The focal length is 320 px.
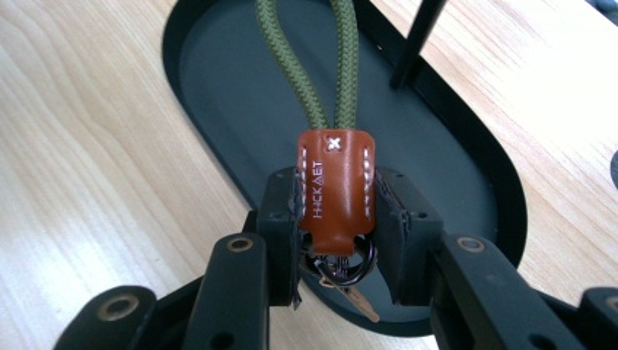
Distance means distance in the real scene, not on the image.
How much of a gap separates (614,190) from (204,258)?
0.954 ft

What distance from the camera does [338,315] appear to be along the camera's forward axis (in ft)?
0.676

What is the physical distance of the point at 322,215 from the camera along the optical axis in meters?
0.091

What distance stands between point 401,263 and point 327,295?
0.138 m

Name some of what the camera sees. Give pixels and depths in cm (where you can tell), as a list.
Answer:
- small key (359, 302)
- black oval tray (219, 88): 24.6 cm

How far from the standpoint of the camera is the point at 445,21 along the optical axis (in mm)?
255

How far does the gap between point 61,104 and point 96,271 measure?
0.134m

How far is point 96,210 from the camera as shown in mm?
226

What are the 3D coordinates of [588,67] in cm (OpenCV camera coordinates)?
(21.6, -8.3, 24.4)

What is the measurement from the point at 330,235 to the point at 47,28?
31.4cm

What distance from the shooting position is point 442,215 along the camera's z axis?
0.719ft

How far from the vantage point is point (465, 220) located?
0.714 ft

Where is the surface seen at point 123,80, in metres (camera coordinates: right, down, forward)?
(-0.147, -0.074, 0.249)

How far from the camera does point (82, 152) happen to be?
0.236m

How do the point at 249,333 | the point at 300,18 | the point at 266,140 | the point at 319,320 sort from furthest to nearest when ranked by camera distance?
the point at 300,18 > the point at 266,140 > the point at 319,320 > the point at 249,333

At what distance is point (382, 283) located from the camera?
21.0 cm

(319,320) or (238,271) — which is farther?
(319,320)

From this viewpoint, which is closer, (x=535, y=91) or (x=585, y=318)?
(x=585, y=318)
